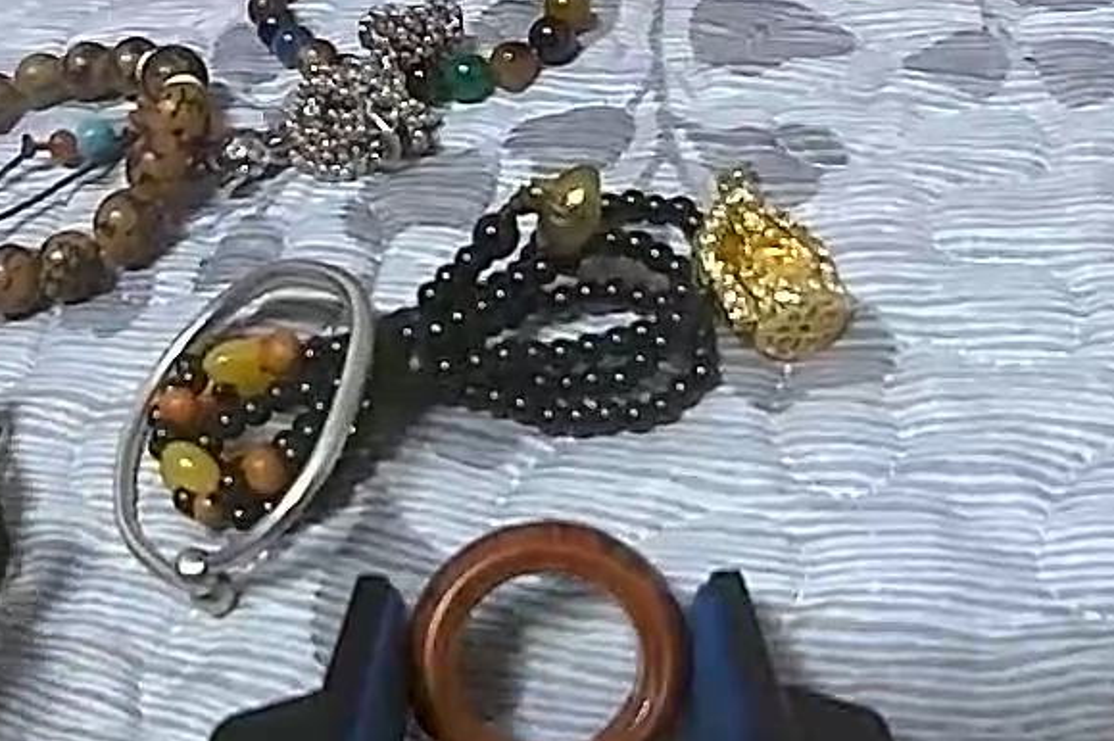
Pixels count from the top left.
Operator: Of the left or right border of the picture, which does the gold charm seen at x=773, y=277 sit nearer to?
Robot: right
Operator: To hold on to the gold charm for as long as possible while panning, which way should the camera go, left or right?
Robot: right
